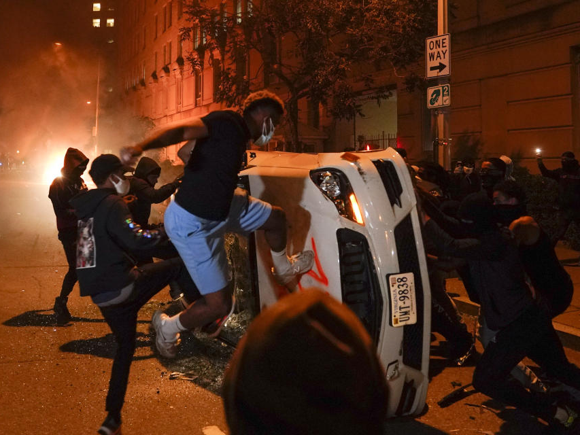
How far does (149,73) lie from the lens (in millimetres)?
50197

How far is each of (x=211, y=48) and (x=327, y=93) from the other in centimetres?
353

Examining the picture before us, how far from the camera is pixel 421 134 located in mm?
18381

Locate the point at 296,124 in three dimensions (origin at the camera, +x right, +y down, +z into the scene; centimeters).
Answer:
(16, -236, 1622)

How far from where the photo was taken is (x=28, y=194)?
3293 centimetres

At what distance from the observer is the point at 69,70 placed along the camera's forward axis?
62.1 m

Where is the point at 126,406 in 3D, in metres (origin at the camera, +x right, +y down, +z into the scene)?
(-1.14, 1.32, 4.48)

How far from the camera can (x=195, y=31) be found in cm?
2255

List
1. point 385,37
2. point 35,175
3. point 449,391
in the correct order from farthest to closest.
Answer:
point 35,175 > point 385,37 > point 449,391

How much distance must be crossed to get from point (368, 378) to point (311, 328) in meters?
0.16

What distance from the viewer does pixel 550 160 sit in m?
14.3

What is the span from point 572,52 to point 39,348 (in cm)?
1248

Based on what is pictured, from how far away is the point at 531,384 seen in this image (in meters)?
4.16

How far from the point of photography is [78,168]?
6560 millimetres

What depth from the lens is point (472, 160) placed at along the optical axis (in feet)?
32.6

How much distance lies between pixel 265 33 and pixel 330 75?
150 inches

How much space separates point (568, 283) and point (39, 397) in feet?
12.3

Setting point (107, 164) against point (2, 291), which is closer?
point (107, 164)

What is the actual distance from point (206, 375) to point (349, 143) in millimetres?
18147

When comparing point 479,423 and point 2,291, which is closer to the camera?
point 479,423

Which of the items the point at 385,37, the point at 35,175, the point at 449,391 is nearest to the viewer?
the point at 449,391

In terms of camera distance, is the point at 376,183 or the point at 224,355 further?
the point at 224,355

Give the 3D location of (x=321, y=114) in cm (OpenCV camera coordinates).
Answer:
(117, -376, 2328)
